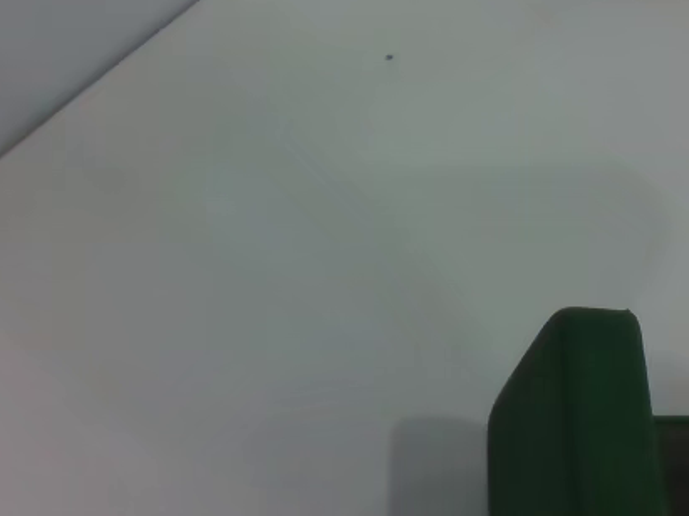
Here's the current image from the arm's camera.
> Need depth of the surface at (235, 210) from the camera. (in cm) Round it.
It's 37 cm away.
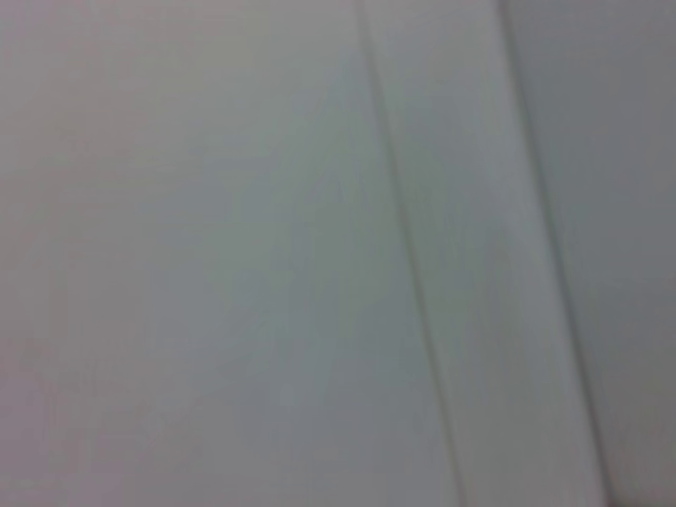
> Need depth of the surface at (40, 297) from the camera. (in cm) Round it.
It's 29 cm away.
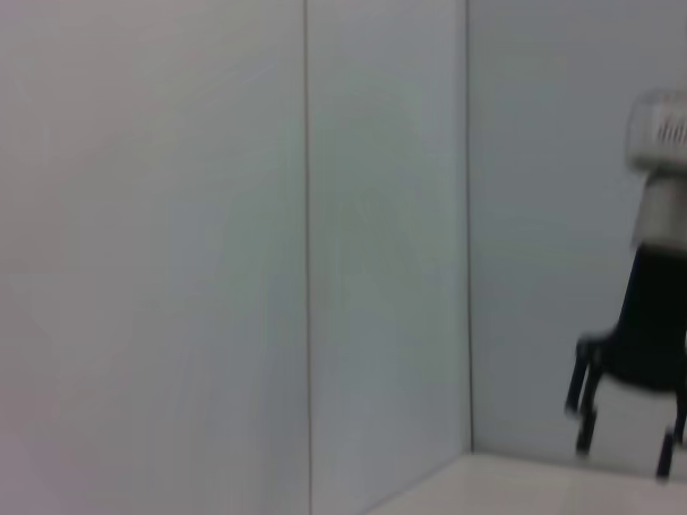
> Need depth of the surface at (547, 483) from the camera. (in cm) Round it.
It's 81 cm away.
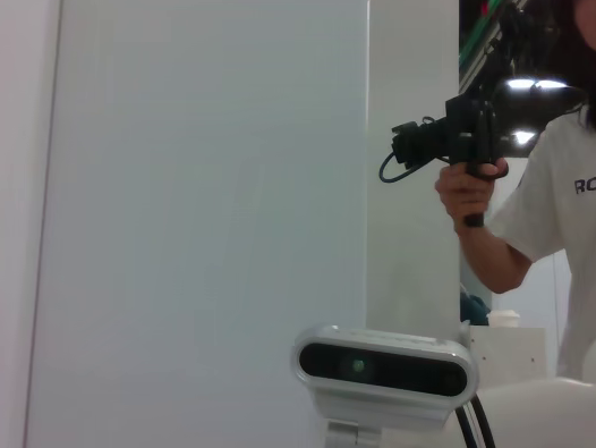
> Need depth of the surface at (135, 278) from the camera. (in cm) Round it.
It's 82 cm away.
